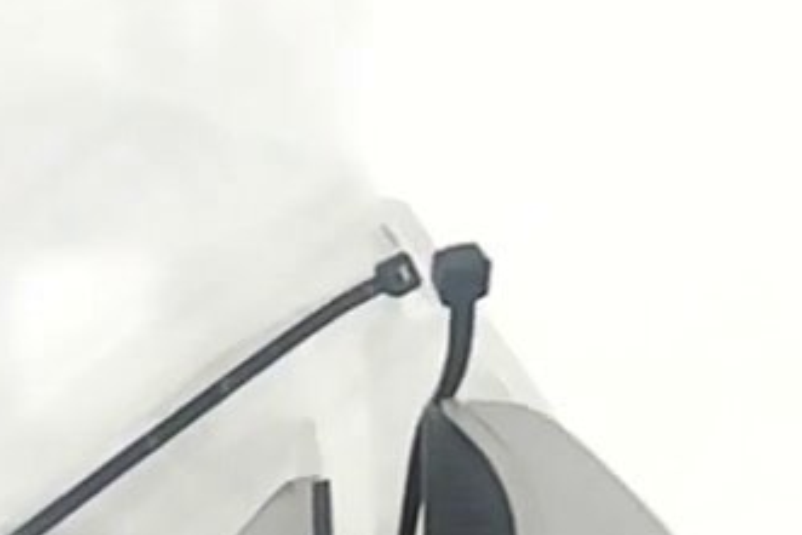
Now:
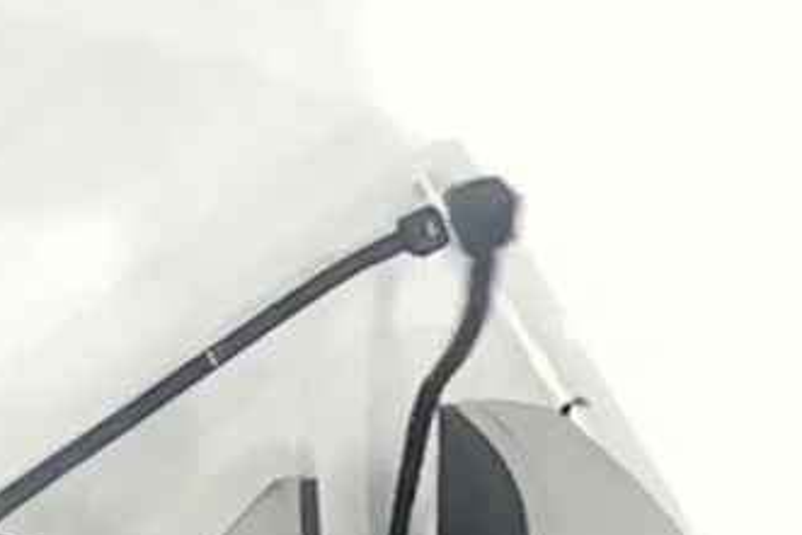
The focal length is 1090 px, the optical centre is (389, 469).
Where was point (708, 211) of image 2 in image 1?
[675, 273]
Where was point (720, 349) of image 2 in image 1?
[687, 397]
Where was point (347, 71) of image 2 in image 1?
[358, 144]
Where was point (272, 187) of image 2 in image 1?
[289, 242]
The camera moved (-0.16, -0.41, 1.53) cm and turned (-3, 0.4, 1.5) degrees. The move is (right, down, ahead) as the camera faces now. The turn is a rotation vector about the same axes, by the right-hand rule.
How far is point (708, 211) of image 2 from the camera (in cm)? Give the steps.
Same point in image 1: (675, 273)
Lens distortion: small
Corrected for the turn = (675, 273) rotated by (3, -0.4, -1.5) degrees = (664, 206)
Shift in x = 664 − 708 = -44 px
Pixels from centre = 664 − 389 = 275 px
Depth = (focal length × move right − pixels from centre × move ahead) / shift = (1090 × (-0.16) − 275 × 1.53) / (-44) = (-174.4 − 420.75) / (-44) = -595.15 / (-44) = 13.5 cm
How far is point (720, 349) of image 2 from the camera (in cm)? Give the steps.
Same point in image 1: (687, 397)
Lens distortion: small
Corrected for the turn = (687, 397) rotated by (3, -0.4, -1.5) degrees = (678, 332)
Shift in x = 678 − 720 = -42 px
Pixels from centre = 678 − 389 = 289 px
Depth = (focal length × move right − pixels from centre × move ahead) / shift = (1090 × (-0.16) − 289 × 1.53) / (-42) = (-174.4 − 442.17) / (-42) = -616.57 / (-42) = 14.7 cm
